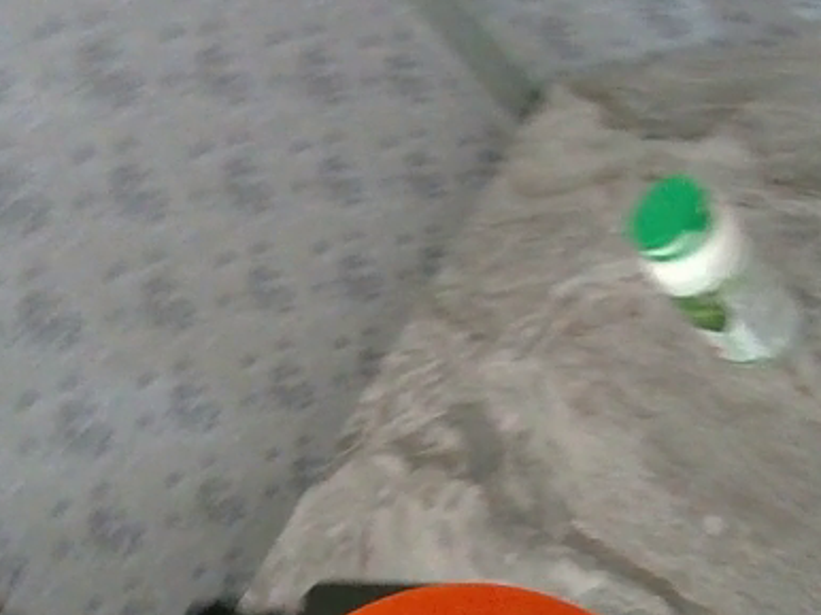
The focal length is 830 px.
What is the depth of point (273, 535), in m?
0.744
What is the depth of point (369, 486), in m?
0.627
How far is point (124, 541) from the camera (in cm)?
66.6
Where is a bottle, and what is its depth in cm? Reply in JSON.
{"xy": [698, 256], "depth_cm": 38.6}
